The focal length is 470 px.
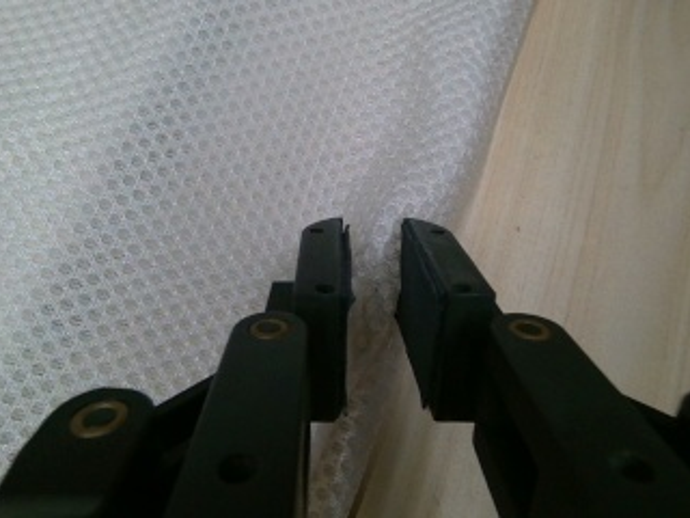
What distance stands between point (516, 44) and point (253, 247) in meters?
0.09

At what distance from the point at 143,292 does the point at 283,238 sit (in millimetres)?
36

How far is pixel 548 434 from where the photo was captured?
0.05 meters

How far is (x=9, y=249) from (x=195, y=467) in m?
0.10

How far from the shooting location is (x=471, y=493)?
10.9 cm

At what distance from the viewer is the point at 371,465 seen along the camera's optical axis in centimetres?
10.8

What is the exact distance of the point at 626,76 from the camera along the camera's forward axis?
0.14 meters

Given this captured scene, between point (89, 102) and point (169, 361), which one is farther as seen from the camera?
point (89, 102)

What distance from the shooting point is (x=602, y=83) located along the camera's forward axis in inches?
5.28

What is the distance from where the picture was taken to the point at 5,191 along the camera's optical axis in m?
0.12

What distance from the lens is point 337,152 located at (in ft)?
0.38

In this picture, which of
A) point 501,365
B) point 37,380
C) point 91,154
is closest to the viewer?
point 501,365

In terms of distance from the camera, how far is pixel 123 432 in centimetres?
5.3

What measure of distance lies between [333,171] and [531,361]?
69 mm

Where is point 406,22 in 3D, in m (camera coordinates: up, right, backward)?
(0.063, 0.016, -0.124)

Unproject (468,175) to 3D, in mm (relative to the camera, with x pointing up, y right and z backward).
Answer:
(21, 31, -118)

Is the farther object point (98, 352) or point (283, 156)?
point (283, 156)
